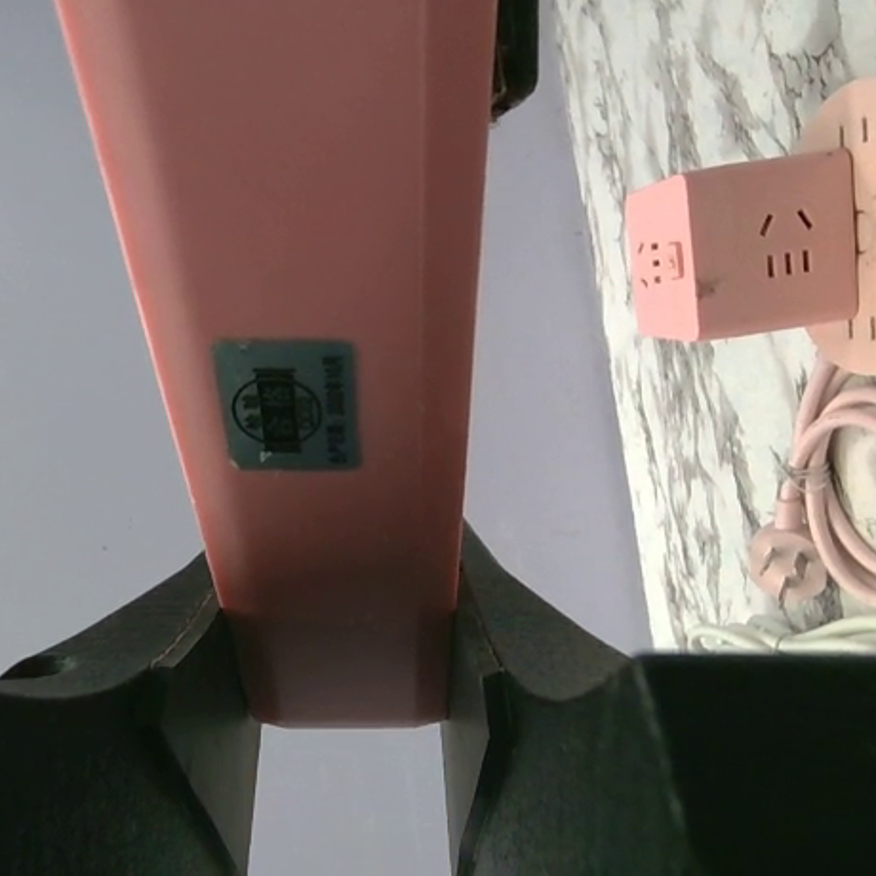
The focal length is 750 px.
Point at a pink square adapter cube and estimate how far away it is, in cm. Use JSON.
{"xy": [739, 248], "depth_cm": 25.5}
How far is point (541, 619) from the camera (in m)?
0.089
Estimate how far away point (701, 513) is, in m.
0.510
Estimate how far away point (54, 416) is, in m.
0.698
